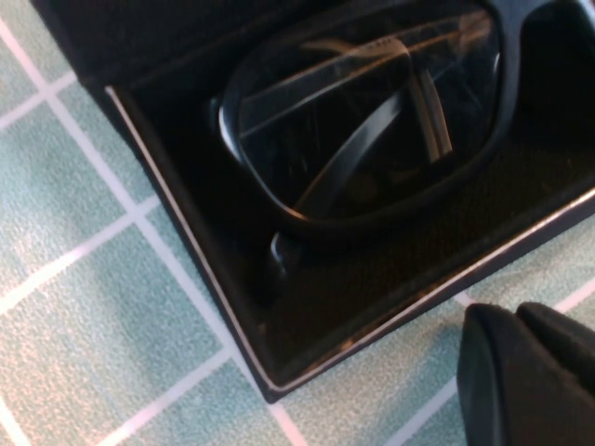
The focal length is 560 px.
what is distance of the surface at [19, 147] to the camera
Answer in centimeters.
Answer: Looks like 15.2 cm.
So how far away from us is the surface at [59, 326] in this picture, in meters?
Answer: Roughly 0.138 m from the viewpoint.
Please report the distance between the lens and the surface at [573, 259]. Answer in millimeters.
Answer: 138 mm.
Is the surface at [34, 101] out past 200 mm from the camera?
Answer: no
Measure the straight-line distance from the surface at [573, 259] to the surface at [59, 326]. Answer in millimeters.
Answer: Roughly 127 mm in a straight line.
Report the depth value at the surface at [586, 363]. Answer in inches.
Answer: It's roughly 3.4 in from the lens.
